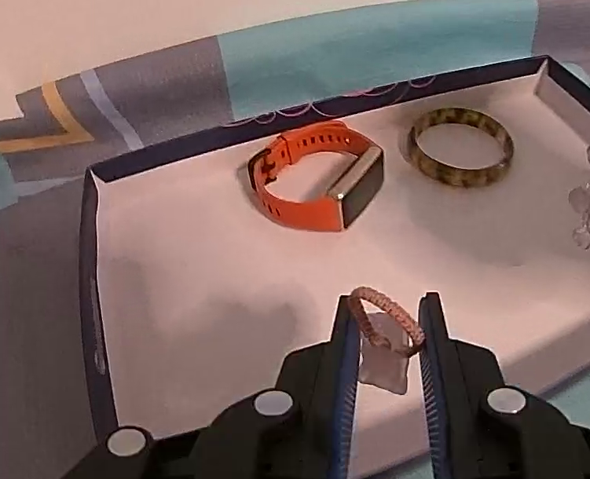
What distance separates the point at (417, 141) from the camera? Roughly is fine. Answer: From the viewpoint of this photo, the point at (417, 141) is 257 millimetres away.
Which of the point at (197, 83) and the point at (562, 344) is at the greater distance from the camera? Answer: In this photo, of the point at (197, 83) and the point at (562, 344), the more distant one is the point at (197, 83).
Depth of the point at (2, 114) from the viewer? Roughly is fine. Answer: Along the camera's viewing axis, the point at (2, 114) is 272 millimetres out.
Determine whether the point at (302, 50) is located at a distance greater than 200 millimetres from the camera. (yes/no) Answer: yes
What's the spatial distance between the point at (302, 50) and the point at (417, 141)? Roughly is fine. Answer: As the crow flies, the point at (302, 50) to the point at (417, 141) is 105 millimetres.
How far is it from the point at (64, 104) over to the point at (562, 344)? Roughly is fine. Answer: A string stretched from the point at (64, 104) to the point at (562, 344) would measure 311 millimetres.
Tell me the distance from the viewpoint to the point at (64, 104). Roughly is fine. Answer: Relative to the camera, the point at (64, 104) sits at a depth of 279 millimetres.
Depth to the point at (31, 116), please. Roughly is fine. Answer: Looking through the camera, the point at (31, 116) is about 277 millimetres away.
